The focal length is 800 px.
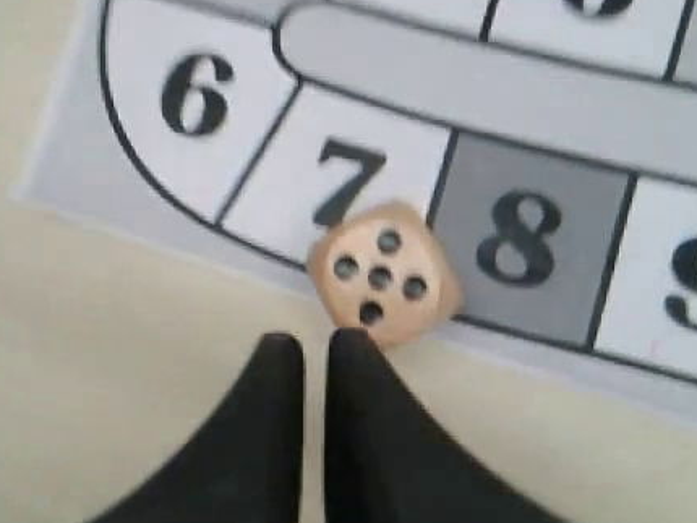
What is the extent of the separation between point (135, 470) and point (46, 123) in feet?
0.319

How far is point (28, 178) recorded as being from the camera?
0.215m

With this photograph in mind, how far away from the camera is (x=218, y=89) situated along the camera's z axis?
0.698ft

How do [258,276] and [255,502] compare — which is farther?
[258,276]

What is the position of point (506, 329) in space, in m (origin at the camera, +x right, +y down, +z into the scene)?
(0.040, 0.017, 0.208)

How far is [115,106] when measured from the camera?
214 mm

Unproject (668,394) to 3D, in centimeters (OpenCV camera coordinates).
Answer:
(7.8, 3.2, 20.6)

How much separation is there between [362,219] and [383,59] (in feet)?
0.170

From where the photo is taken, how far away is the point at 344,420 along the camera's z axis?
94 millimetres

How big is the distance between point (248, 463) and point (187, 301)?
137mm

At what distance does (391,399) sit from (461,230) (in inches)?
4.66

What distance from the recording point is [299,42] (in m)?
0.212

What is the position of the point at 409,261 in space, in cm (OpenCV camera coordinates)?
(1.4, 0.0, 18.2)

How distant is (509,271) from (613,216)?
2.9 centimetres

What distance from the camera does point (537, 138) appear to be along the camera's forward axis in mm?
209

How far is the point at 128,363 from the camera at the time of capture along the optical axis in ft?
0.697

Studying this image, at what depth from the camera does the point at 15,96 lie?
0.216 m

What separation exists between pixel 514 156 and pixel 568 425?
6.8 centimetres

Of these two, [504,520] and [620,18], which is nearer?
[504,520]

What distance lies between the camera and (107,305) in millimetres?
213

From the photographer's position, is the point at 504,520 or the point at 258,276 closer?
the point at 504,520
